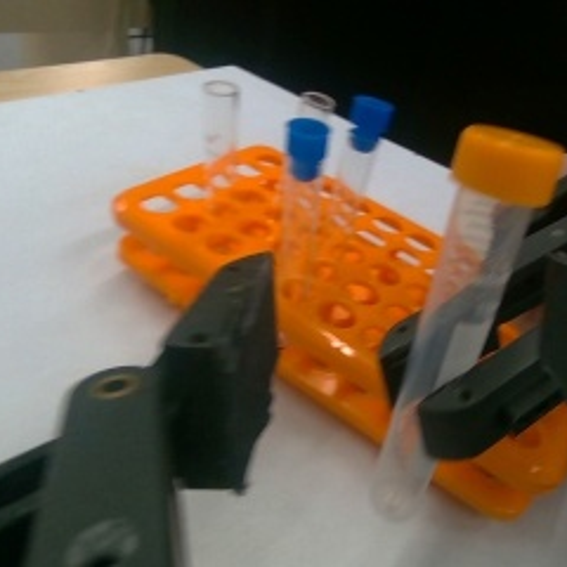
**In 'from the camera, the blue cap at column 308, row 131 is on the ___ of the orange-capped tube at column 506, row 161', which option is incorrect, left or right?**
right

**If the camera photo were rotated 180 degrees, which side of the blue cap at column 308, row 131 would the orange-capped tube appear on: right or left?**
left

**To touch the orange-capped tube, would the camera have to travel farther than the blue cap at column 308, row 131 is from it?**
no

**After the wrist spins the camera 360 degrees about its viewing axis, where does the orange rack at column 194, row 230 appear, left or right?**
left

